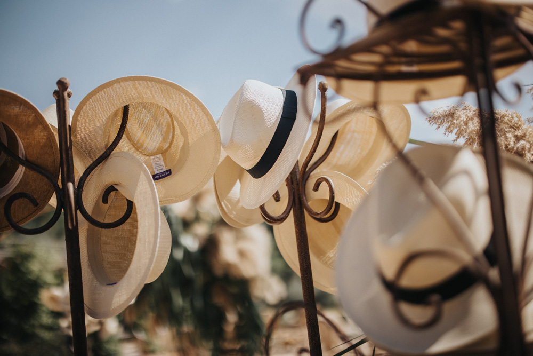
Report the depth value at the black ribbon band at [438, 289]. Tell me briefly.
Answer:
From the lens, the black ribbon band at [438, 289] is about 22.3 in away.
